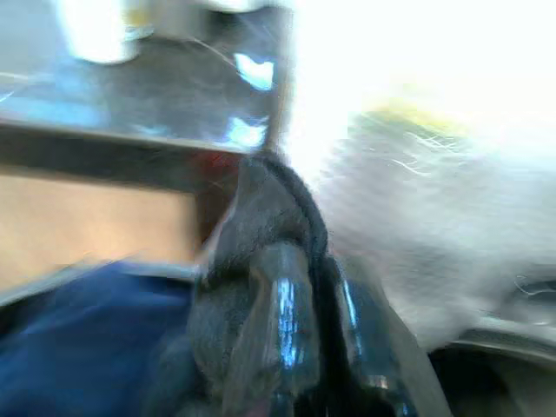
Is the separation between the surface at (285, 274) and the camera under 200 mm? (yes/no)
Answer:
yes
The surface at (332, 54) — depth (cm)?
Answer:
Estimated at 18.6 cm.
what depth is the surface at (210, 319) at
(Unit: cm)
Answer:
10.8 cm or so.
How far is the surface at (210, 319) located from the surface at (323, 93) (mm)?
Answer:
About 139 mm apart.
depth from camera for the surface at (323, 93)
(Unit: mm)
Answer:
Around 196 mm.
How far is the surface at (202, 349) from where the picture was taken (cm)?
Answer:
It's about 10.8 cm away.
